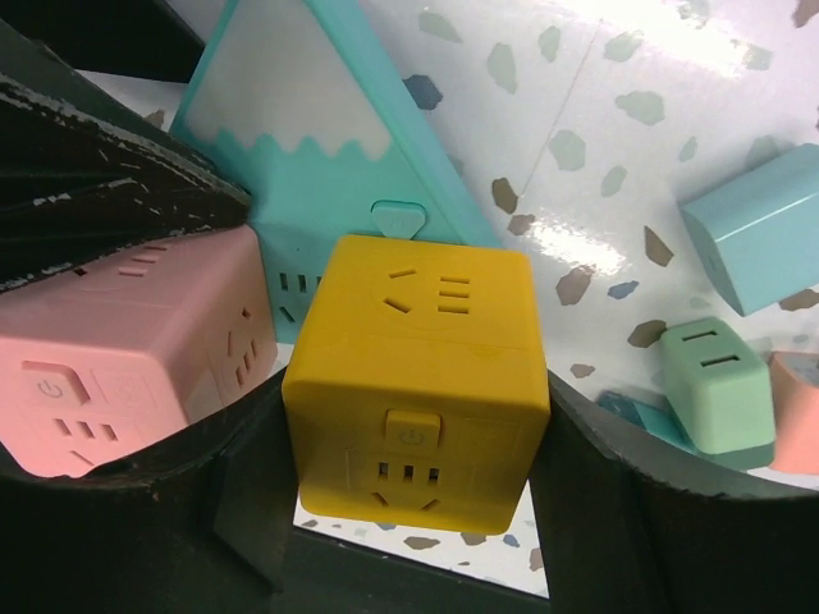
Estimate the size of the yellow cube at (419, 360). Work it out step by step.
True size ~ 7.8 cm
Edges: (402, 523), (432, 243)
Apparent size = sqrt((432 - 402)**2 + (523 - 243)**2) = 282 px
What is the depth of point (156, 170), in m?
0.118
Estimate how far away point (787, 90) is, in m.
0.161
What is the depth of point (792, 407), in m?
0.191
